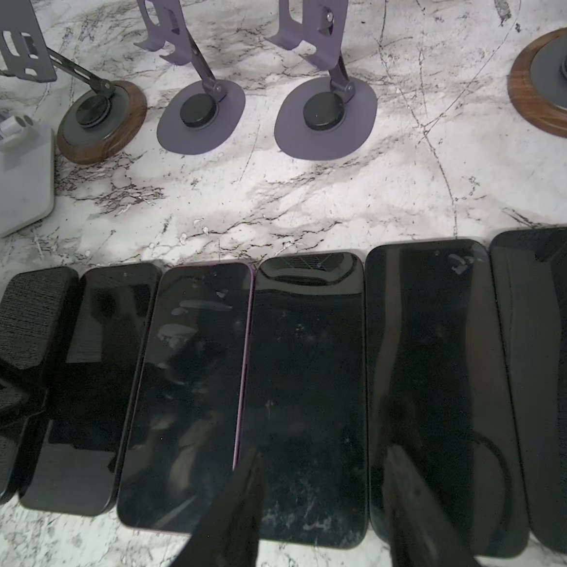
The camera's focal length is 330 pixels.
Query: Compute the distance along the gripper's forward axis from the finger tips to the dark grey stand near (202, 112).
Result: 25.5cm
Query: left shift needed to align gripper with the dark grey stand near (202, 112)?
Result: yes
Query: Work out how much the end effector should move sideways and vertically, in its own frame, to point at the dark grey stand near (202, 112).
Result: left 9.9cm / up 8.2cm
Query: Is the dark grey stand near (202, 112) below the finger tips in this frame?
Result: no
